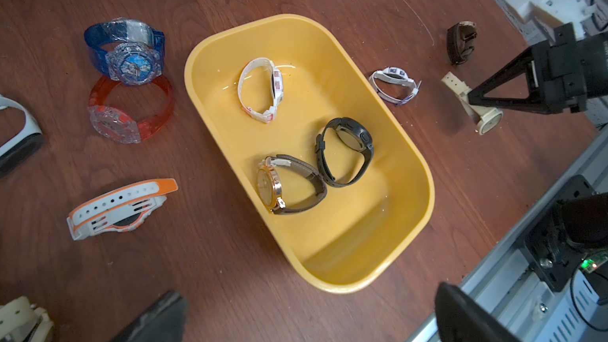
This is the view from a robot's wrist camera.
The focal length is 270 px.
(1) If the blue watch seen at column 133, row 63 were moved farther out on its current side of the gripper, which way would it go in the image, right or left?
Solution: left
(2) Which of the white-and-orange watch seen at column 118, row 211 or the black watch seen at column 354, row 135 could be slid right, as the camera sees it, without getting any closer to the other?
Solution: the black watch
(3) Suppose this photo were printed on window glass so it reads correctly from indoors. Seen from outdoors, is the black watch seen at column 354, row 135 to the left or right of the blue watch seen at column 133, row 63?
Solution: left
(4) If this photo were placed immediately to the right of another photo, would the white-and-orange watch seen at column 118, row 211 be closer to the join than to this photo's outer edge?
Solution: yes
